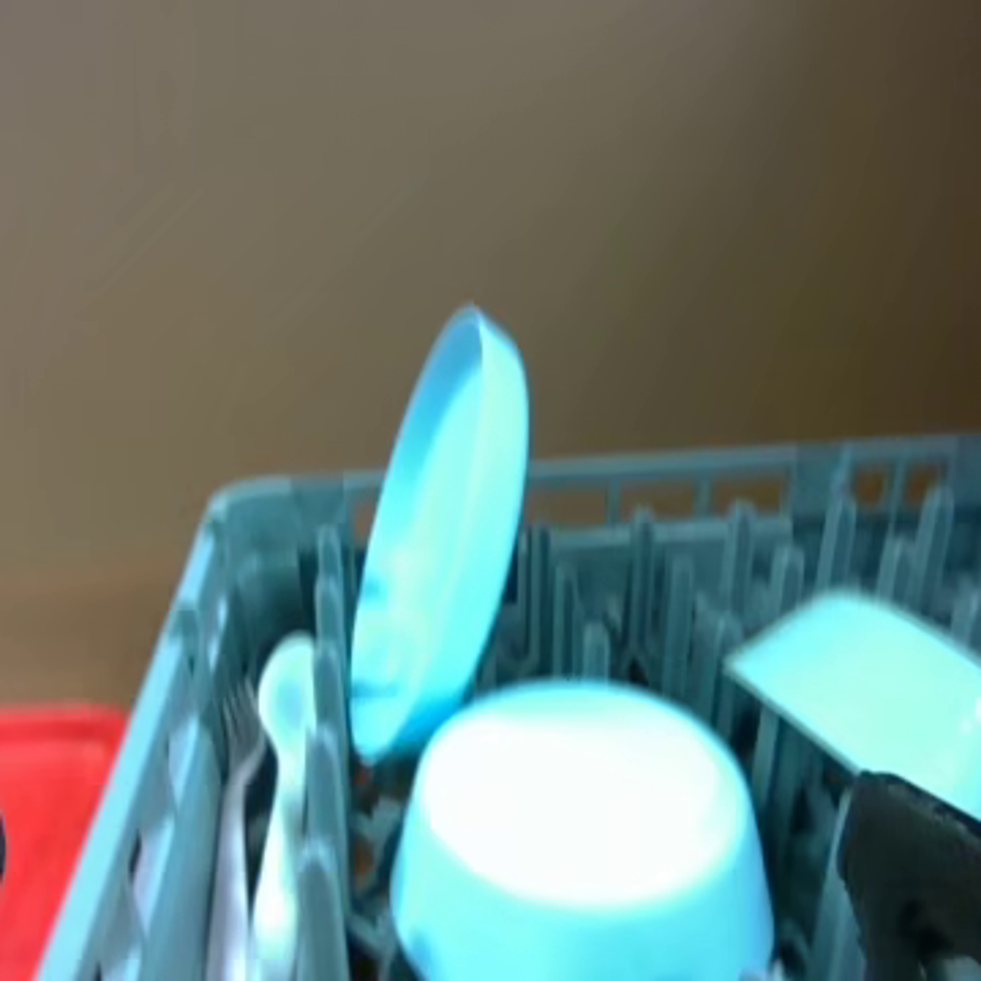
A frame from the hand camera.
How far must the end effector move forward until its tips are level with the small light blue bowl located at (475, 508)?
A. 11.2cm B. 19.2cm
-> B
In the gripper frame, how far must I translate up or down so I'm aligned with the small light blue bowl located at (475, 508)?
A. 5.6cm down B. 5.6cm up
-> A
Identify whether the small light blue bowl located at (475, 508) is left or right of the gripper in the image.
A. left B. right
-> B
